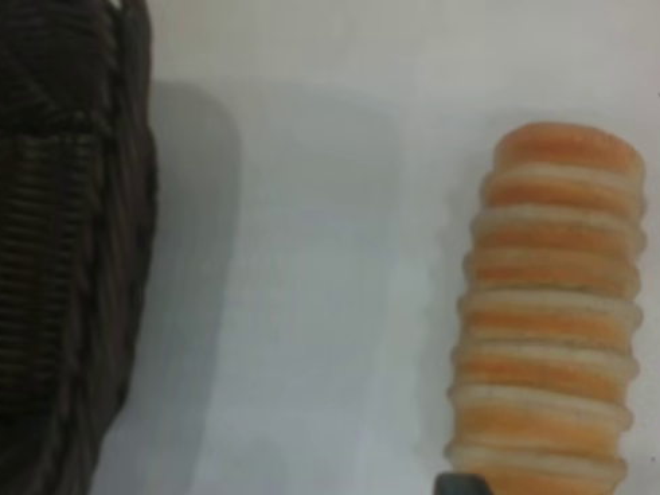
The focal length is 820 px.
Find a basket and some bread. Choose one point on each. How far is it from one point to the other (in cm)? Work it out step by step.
Basket: pixel (4, 269), depth ≈ 35.6 cm
Bread: pixel (553, 316), depth ≈ 27.9 cm
Difference across the image ≈ 21.5 cm
Depth difference = 35.6 - 27.9 = 7.7 cm
Distance = √(difference across the image² + depth difference²) = √(21.5² + 7.7²) = 22.8 cm
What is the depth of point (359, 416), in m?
0.32
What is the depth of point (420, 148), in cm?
34.4
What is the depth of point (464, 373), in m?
0.29
